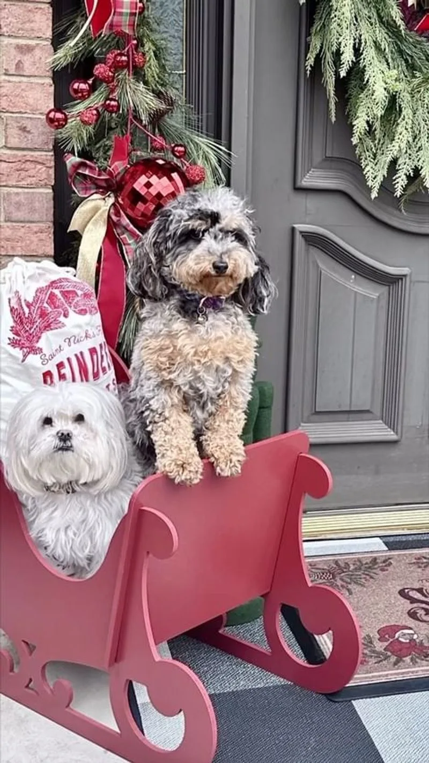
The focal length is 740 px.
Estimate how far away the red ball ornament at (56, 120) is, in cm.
171.8
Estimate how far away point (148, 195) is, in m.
1.733
